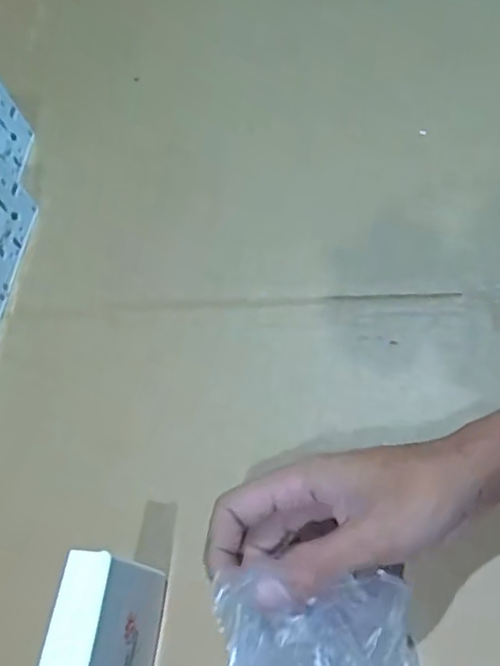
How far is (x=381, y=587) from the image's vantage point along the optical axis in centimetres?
28.1

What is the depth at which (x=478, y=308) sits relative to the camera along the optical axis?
0.401 meters

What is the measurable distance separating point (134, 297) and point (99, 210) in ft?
0.331

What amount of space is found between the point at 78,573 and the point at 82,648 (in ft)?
0.102

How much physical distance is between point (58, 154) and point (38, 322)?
173 mm

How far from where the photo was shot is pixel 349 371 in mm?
401

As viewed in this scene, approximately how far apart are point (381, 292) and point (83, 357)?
22.2cm

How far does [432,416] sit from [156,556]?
19.3 centimetres

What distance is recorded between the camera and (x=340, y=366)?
403mm

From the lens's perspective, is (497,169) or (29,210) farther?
(29,210)

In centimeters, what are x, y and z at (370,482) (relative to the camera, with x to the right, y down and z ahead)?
(5.9, 7.2, 27.2)

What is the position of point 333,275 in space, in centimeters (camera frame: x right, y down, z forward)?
(6.7, -4.3, 44.8)

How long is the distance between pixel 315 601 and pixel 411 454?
0.273 ft

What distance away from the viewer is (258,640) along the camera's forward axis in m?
0.266

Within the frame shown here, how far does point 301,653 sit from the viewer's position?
26.5 centimetres

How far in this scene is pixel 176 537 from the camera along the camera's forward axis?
0.371 m

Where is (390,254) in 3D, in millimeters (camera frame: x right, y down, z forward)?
(110, -59, 438)

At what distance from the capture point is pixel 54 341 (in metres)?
0.467

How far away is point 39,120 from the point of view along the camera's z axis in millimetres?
574
